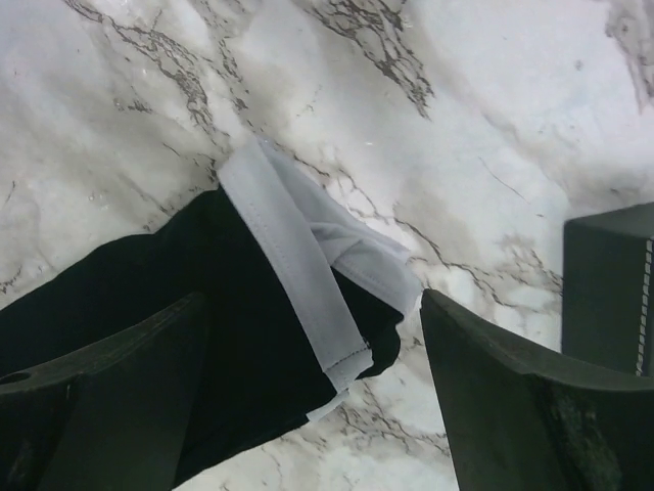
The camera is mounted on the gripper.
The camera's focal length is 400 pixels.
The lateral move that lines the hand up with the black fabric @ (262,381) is 0.8 inches left.
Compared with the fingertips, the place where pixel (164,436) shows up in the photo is lower.
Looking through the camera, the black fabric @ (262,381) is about 6.1 inches away.
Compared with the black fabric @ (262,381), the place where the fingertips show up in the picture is higher.
